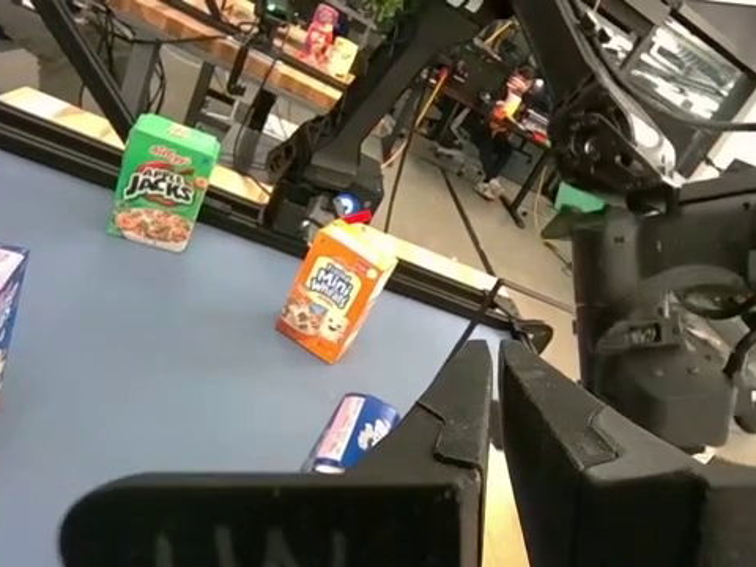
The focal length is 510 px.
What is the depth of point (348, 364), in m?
0.535
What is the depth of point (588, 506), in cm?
5.6
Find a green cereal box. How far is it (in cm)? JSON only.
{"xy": [172, 151], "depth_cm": 50.9}
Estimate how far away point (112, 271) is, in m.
0.476
